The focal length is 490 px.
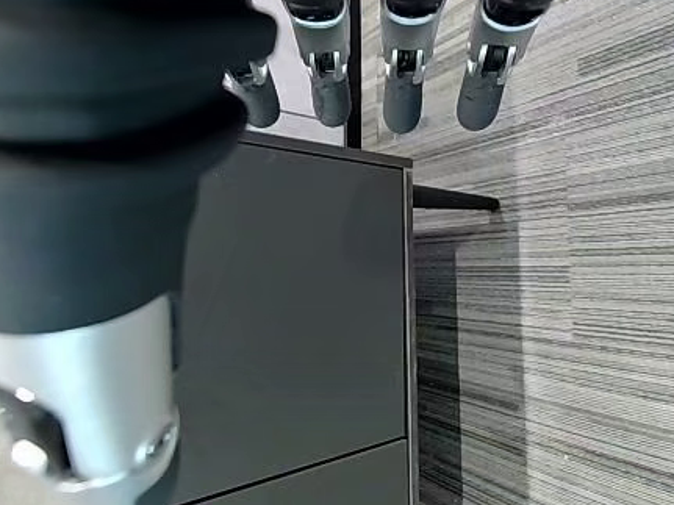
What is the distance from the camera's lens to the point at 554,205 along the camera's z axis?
0.786 meters

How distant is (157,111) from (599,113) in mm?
806

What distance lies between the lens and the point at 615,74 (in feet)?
2.309

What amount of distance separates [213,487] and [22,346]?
20.91 inches

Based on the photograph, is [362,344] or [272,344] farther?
[362,344]

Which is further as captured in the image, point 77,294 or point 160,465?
point 160,465

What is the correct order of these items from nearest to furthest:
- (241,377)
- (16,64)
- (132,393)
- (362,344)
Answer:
(16,64) → (132,393) → (241,377) → (362,344)

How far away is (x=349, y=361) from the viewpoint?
2.085 ft

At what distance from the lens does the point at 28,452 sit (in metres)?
0.078

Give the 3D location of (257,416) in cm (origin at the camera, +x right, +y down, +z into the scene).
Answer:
(-8.8, 18.4, 56.6)

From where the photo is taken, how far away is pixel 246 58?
7.4 cm

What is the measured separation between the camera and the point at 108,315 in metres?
0.072

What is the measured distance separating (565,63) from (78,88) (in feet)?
2.848

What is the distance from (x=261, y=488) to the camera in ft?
1.860

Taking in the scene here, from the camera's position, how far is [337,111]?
16.8 centimetres

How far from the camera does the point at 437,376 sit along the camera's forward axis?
999 mm

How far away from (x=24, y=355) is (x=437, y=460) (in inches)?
40.76

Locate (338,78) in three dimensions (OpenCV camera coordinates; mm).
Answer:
(1, -56, 156)

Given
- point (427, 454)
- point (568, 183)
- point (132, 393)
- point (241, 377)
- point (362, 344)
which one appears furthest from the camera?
point (427, 454)

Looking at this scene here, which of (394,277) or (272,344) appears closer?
(272,344)

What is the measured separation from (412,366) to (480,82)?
59.6cm

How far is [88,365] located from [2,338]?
11 millimetres

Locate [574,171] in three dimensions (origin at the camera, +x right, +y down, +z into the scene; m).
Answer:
(0.376, -0.129, 0.756)
